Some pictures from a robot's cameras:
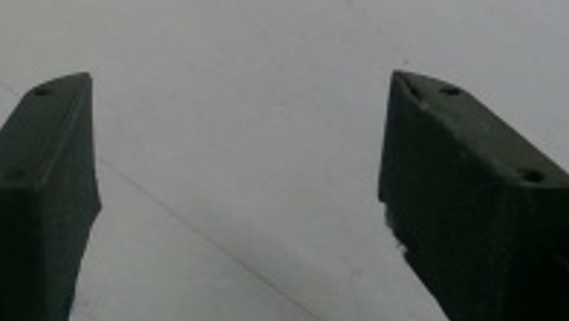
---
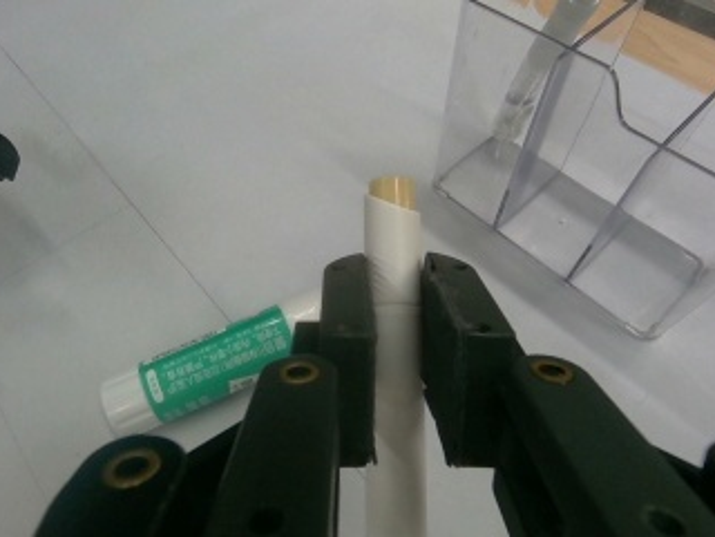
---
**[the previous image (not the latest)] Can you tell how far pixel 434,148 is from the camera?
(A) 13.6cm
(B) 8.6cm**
(B)

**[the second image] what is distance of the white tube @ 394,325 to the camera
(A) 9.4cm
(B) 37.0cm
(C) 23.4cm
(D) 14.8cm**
(A)

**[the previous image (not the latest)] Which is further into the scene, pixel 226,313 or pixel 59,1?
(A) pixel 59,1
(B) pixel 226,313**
(A)

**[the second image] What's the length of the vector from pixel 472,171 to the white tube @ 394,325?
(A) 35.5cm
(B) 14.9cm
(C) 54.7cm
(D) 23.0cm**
(B)

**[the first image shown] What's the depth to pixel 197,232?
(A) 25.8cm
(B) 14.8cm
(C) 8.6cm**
(B)

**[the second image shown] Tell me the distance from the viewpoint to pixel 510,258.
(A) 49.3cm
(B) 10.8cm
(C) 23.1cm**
(C)

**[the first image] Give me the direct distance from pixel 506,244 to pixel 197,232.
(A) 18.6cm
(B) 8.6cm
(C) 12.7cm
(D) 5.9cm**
(B)

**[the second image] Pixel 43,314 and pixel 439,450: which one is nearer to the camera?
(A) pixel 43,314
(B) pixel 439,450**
(B)

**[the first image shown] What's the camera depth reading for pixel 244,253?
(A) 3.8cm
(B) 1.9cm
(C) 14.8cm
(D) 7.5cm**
(C)

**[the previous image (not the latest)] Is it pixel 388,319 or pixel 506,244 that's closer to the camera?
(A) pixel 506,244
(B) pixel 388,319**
(A)

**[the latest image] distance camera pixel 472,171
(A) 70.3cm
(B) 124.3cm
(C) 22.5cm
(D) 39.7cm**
(C)

